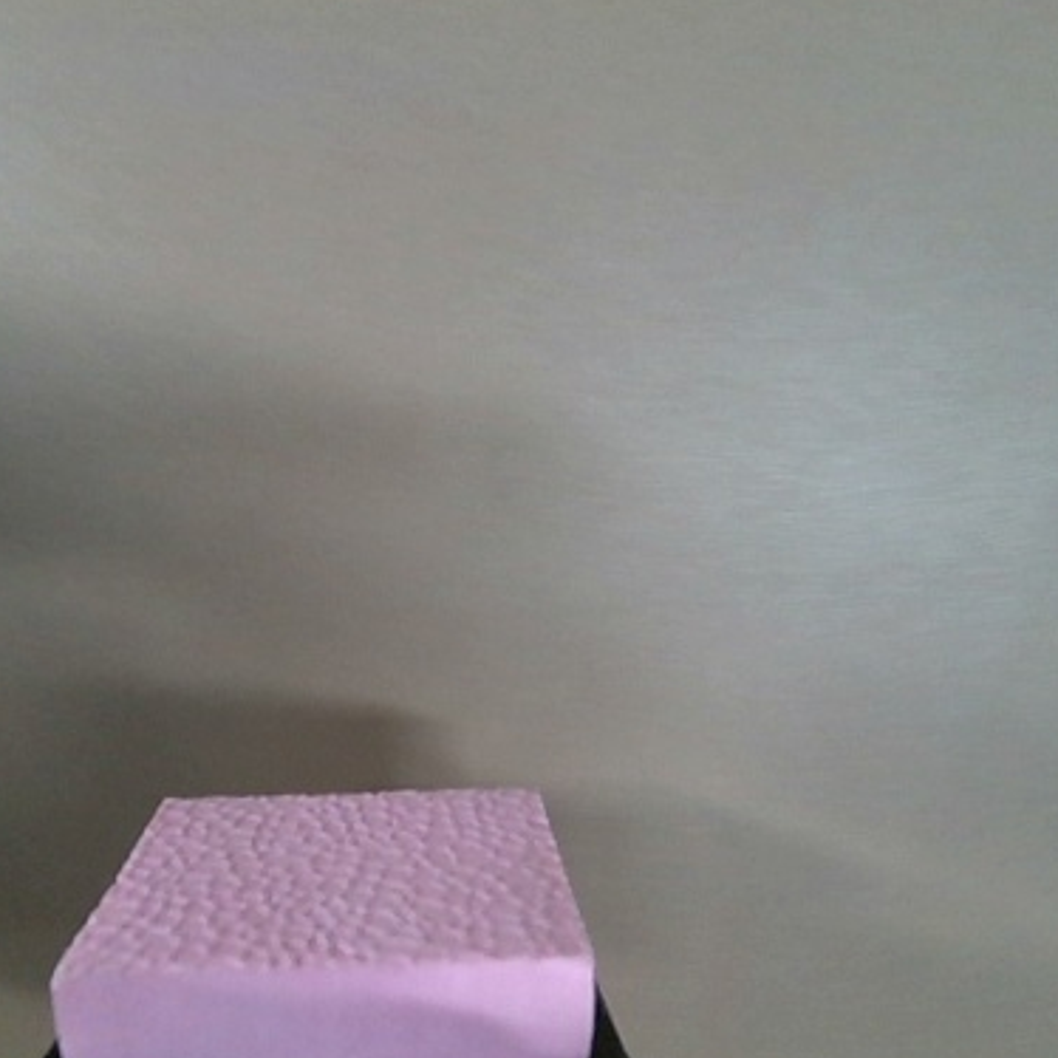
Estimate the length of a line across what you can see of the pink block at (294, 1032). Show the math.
Actual size ≈ 5.5 cm
Endpoints: (57, 1032), (589, 1032)
Apparent size = 589 − 57 = 532 px
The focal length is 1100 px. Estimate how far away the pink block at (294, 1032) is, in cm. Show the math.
Distance = focal length × actual size ÷ apparent size = 1100 × 5.5 ÷ 532 = 11.4 cm
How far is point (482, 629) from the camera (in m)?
0.219
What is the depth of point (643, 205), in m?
0.207
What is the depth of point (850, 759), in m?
0.218
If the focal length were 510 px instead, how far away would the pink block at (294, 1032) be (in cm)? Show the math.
Distance = focal length × actual size ÷ apparent size = 510 × 5.5 ÷ 532 = 5.3 cm
